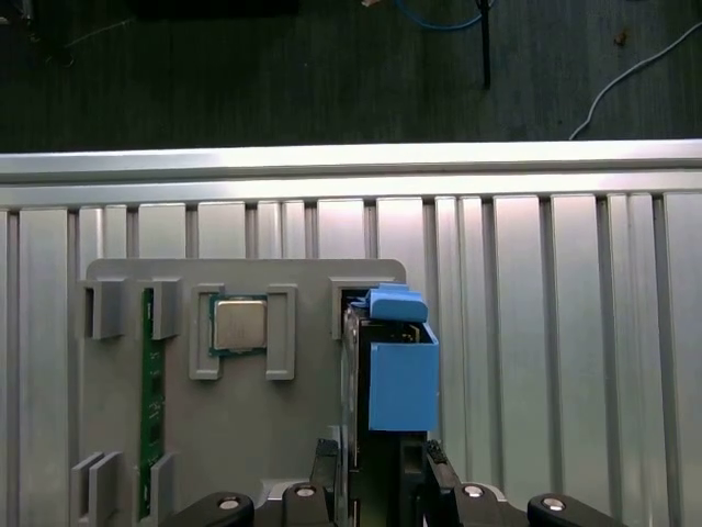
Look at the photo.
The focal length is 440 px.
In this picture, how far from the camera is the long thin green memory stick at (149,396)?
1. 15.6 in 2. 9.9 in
2.
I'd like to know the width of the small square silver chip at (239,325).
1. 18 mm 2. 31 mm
2.
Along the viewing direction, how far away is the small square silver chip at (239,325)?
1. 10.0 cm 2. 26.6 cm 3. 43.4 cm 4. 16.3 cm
2.
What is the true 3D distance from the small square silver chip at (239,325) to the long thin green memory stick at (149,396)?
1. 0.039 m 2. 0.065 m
2.
